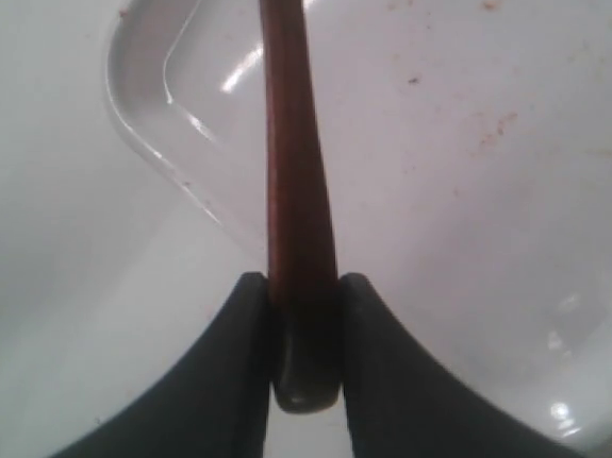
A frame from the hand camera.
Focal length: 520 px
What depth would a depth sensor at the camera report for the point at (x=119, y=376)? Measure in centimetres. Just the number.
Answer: 21.5
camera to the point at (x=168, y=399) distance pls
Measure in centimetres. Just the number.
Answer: 7.5
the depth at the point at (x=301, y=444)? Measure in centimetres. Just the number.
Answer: 19.3
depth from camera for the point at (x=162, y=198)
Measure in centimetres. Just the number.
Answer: 20.1
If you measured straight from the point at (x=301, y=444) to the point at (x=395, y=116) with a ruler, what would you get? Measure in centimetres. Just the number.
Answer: 12.0
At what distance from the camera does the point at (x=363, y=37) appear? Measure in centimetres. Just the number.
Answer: 16.9
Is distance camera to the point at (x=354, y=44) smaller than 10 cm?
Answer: no
